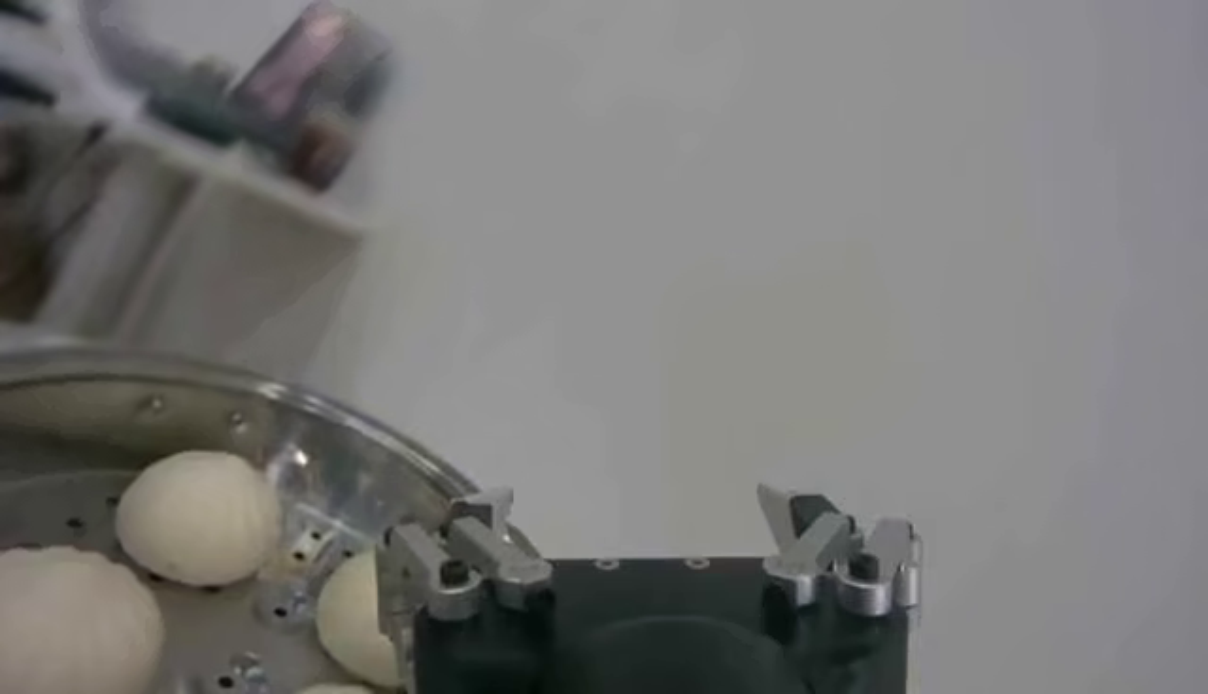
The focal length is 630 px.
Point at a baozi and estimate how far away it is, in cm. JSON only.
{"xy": [191, 513], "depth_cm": 29.9}
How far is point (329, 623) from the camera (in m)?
0.309
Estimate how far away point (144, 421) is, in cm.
33.2
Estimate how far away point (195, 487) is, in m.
0.304
